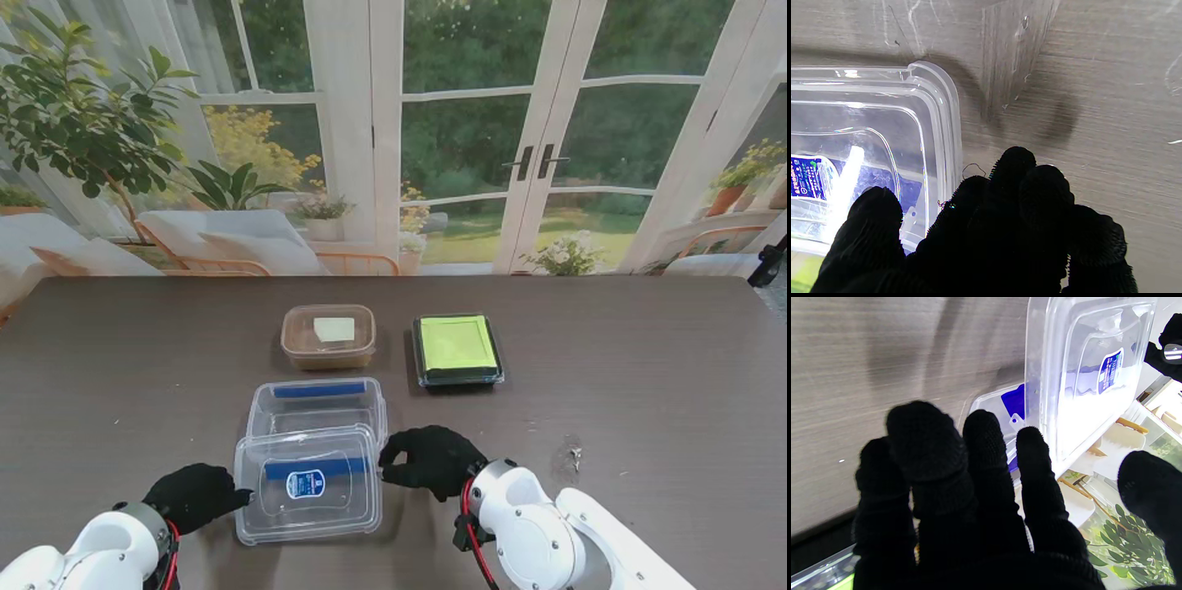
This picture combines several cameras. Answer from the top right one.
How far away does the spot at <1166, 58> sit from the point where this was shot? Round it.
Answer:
11 cm
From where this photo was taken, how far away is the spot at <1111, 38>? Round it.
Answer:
10 cm
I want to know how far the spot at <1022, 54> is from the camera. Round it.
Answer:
12 cm
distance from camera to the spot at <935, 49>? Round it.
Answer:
12 cm
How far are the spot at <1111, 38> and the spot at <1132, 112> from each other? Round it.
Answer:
4 cm
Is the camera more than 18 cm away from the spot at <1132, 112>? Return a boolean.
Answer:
false
